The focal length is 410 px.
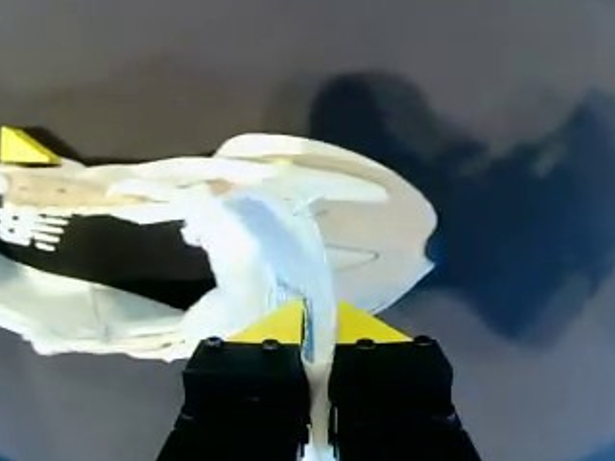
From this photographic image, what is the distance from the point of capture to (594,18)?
201mm

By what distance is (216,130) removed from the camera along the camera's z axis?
8.88 inches

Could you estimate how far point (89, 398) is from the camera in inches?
10.98

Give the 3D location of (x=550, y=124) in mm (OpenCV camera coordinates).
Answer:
(156, -62, 221)

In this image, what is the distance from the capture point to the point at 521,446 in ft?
0.937

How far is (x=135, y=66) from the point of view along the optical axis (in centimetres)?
21.7

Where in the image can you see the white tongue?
[251, 245]

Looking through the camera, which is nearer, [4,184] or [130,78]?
[4,184]

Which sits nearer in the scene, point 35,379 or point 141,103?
point 141,103

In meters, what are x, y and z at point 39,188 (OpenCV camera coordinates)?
(-0.143, -0.016, 0.182)

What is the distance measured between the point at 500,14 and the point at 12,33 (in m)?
0.338

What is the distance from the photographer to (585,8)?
0.655 ft

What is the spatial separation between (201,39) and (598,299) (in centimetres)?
33.5

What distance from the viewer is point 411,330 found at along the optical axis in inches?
10.01

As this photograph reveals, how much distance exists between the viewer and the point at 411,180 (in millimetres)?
231

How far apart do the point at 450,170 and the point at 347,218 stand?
93mm

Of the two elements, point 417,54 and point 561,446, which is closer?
point 417,54

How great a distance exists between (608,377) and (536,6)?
31.1 centimetres
